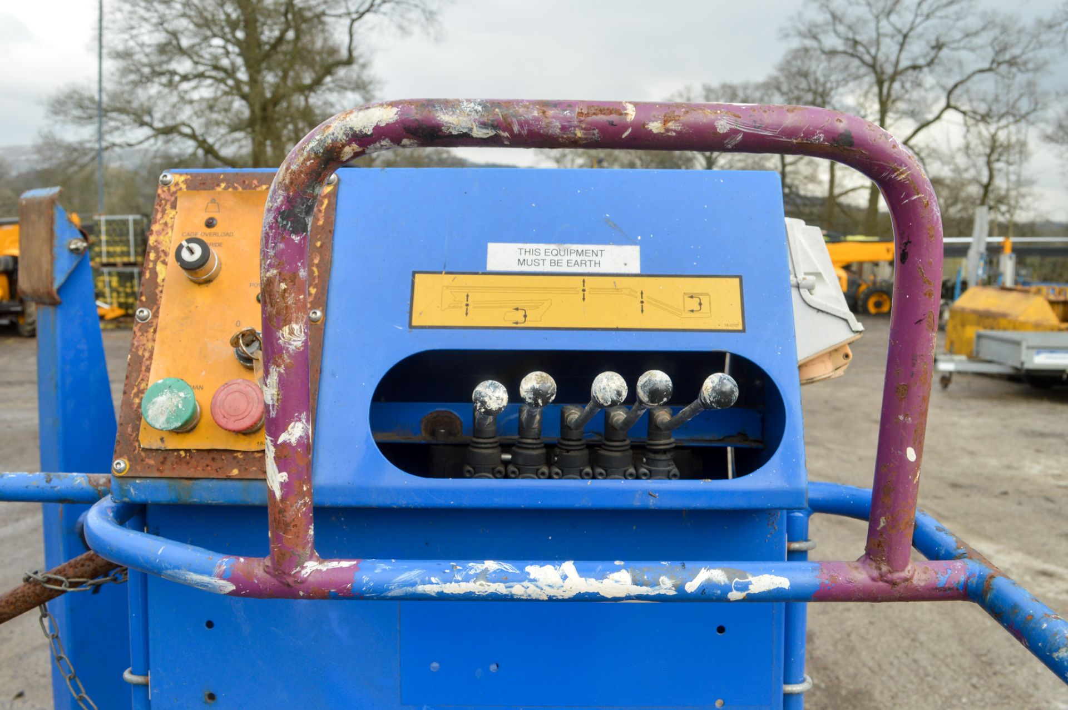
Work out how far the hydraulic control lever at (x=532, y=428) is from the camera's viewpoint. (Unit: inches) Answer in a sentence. The camera is separated from the hydraulic control lever at (x=532, y=428) by 34.2 inches.
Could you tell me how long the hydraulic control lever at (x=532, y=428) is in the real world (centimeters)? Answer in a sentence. In real life, the hydraulic control lever at (x=532, y=428) is about 8.5 centimeters long.
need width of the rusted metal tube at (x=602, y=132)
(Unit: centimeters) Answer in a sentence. The breadth of the rusted metal tube at (x=602, y=132) is about 39.2 centimeters.
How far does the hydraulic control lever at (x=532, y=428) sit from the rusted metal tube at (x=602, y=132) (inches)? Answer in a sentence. The distance separating the rusted metal tube at (x=602, y=132) and the hydraulic control lever at (x=532, y=428) is roughly 12.4 inches.
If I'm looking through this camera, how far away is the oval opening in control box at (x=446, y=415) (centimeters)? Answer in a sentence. From where the picture was taken, the oval opening in control box at (x=446, y=415) is about 92.3 centimeters away.
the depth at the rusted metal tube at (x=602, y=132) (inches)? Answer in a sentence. The estimated depth of the rusted metal tube at (x=602, y=132) from the camera is 24.2 inches.
